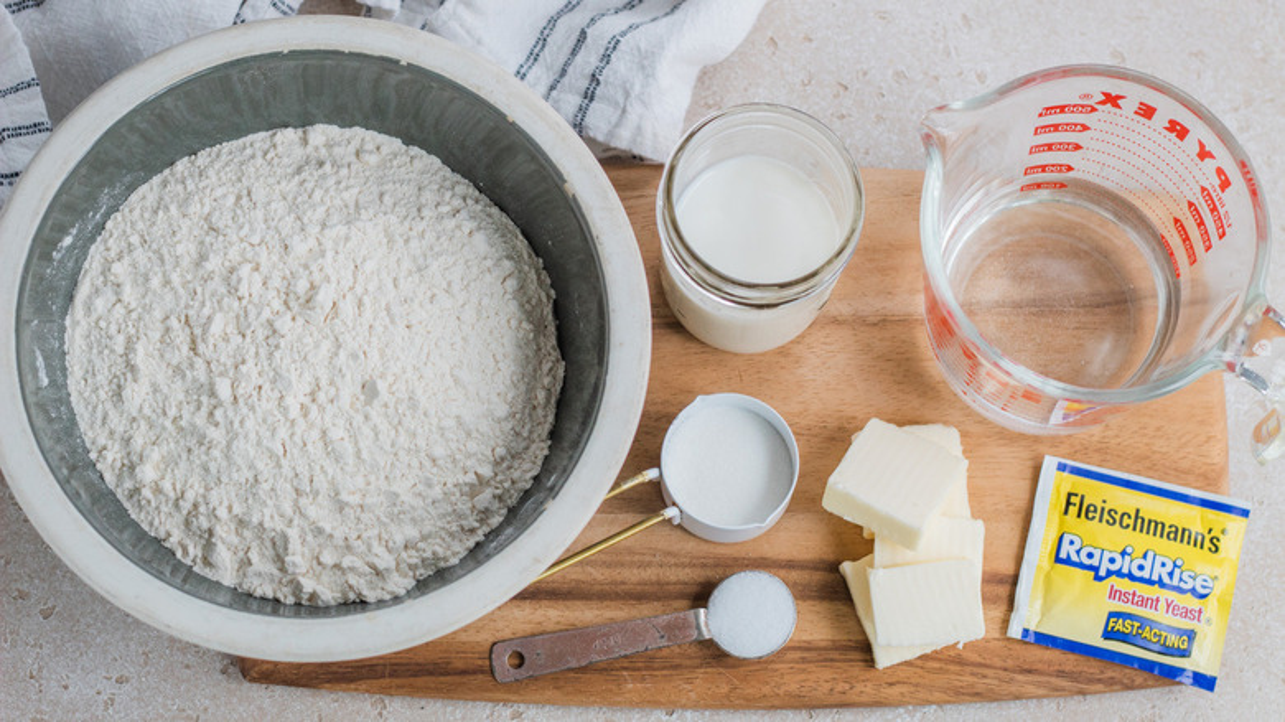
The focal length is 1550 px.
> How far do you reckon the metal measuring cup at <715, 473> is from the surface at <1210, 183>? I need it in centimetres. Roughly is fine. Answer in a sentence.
As the crow flies, the metal measuring cup at <715, 473> to the surface at <1210, 183> is 22 cm.
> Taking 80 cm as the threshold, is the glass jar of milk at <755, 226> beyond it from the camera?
No
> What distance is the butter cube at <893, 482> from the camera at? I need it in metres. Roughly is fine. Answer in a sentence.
The camera sees the butter cube at <893, 482> at a depth of 0.57 m.
